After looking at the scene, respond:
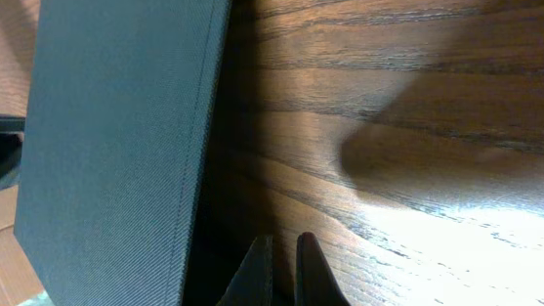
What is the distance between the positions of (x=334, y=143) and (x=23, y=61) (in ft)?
1.305

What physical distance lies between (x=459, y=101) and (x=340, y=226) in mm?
61

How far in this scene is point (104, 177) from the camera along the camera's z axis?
0.134 metres

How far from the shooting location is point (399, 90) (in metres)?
0.081

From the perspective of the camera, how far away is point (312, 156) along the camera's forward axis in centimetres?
11.2

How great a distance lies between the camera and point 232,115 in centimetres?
13.3

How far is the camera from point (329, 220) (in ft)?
0.393

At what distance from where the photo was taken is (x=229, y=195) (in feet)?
0.529

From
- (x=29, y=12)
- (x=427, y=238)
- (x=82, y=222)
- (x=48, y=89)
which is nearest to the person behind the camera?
(x=427, y=238)

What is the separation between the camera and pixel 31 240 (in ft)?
0.656

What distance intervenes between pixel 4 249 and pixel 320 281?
1014 mm

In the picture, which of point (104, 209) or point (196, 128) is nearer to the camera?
point (196, 128)

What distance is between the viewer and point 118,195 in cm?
12.5

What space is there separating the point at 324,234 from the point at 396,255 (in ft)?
0.092

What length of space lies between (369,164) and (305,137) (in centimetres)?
2.4

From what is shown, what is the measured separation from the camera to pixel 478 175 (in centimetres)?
7.7

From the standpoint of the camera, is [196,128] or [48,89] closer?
[196,128]

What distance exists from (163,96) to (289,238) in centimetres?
8.0

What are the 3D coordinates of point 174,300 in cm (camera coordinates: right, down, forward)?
(-3.0, 4.5, 9.8)

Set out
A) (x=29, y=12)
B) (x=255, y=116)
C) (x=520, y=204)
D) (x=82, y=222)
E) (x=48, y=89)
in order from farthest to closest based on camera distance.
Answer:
1. (x=29, y=12)
2. (x=48, y=89)
3. (x=82, y=222)
4. (x=255, y=116)
5. (x=520, y=204)

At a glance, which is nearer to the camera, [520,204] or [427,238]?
[520,204]

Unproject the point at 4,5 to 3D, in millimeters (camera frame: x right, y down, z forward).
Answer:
(-268, -148, 308)

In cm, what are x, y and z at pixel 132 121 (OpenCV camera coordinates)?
(-5.3, -1.2, 12.0)
